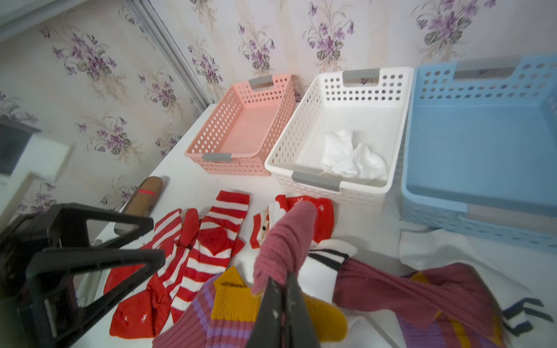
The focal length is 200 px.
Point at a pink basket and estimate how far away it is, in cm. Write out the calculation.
Location: (231, 146)
Edges: (223, 174), (259, 77)
Apparent size = √((259 - 223)² + (174 - 77)²) = 103 px
Physical size ≈ 30.0 cm
Depth = focal length · physical size / apparent size = 200 · 30.0 / 103 = 58.3 cm
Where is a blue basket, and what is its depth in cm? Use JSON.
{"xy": [480, 156], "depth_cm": 32.6}
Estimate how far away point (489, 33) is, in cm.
36.4
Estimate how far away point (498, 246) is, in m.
0.253
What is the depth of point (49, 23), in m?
0.458
